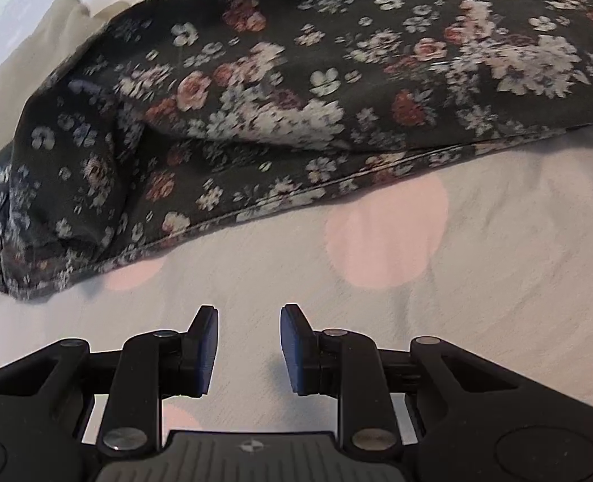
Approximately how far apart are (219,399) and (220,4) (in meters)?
0.247

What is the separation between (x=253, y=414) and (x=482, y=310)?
12.7 centimetres

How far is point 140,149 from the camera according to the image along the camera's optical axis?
0.923 ft

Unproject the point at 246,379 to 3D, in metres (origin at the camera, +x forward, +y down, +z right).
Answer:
(0.217, 0.075, -0.026)

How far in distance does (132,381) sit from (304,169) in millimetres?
183

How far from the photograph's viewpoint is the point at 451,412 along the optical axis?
0.068 meters

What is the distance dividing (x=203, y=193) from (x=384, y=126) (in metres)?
0.120

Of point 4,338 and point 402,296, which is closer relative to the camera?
point 402,296

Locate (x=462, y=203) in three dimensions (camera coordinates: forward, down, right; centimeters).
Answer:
(20.9, -1.8, 8.8)

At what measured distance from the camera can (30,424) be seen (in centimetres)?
5.6

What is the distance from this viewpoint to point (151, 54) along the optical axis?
0.244 meters

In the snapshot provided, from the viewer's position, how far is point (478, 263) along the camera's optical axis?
0.638 feet

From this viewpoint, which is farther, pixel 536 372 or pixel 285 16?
pixel 285 16

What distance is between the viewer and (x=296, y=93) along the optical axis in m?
0.230

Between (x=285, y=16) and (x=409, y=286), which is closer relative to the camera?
(x=409, y=286)

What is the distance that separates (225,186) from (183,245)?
0.156 ft

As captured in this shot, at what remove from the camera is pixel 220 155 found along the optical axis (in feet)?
0.862

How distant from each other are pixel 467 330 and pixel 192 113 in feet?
0.634

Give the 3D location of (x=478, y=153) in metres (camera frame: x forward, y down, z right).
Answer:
(0.214, -0.047, 0.102)

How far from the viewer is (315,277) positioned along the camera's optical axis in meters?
0.225

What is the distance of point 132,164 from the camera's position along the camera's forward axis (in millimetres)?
277

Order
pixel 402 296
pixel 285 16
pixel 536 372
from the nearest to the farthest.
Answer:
pixel 536 372 < pixel 402 296 < pixel 285 16

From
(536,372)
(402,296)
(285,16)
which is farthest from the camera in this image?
(285,16)
